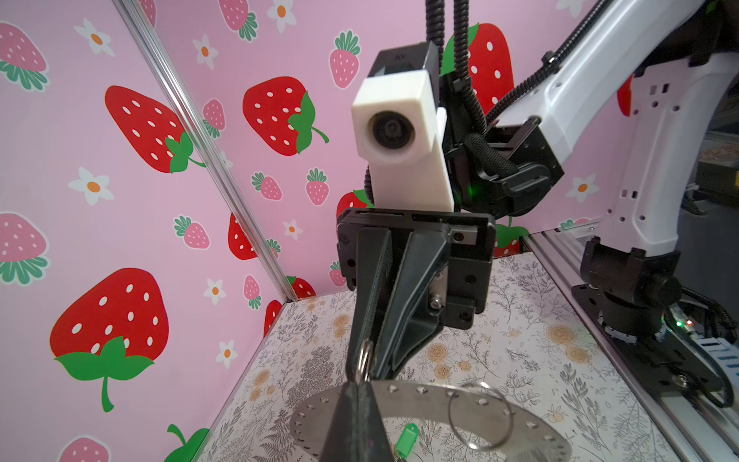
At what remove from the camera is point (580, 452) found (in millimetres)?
311

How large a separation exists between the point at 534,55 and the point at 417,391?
67.6 cm

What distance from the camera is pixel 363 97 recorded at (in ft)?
0.396

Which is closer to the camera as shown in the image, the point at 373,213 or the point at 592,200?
the point at 373,213

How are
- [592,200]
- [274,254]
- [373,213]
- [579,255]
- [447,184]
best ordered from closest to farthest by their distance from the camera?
[447,184]
[373,213]
[579,255]
[592,200]
[274,254]

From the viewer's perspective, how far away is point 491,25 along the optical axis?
551 millimetres

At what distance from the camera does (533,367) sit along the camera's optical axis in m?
0.414

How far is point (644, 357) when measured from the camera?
368 mm

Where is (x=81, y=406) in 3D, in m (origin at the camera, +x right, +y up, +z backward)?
(-0.444, -0.252, -0.370)

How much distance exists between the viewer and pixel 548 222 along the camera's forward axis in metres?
0.682

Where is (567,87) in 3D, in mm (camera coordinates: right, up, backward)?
(170, 115, -242)

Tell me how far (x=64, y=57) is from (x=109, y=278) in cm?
39.1

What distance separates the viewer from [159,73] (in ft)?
2.098

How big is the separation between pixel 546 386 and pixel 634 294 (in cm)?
16.2

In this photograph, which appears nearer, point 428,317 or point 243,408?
point 428,317

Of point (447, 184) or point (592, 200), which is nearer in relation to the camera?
point (447, 184)

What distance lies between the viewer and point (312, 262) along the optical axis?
836 millimetres

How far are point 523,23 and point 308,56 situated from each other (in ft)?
1.442

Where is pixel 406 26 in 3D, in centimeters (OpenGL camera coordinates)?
(7.3, 38.6, -56.0)

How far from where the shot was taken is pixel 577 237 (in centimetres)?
62.8

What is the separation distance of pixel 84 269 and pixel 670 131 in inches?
32.25

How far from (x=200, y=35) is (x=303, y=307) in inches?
27.21

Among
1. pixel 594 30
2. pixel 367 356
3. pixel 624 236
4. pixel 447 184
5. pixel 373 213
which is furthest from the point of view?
pixel 624 236
